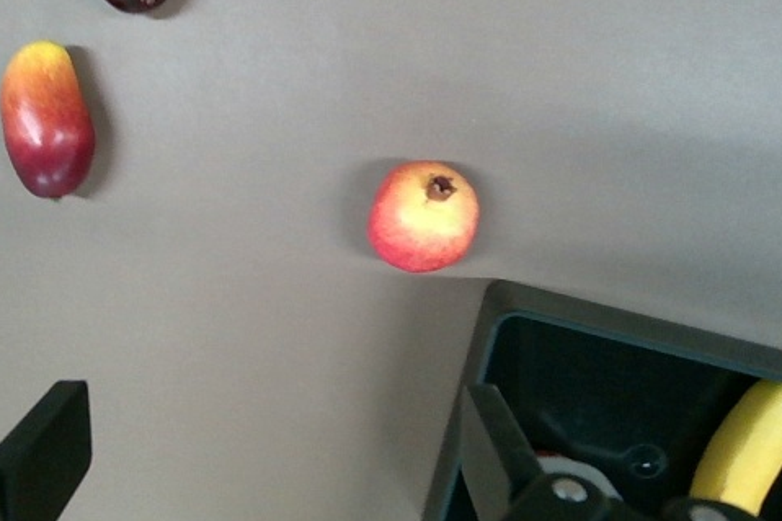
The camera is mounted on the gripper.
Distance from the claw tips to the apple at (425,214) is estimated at 267mm.
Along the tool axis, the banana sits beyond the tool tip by 258mm.
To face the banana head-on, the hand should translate 318mm to the right and 136mm down.
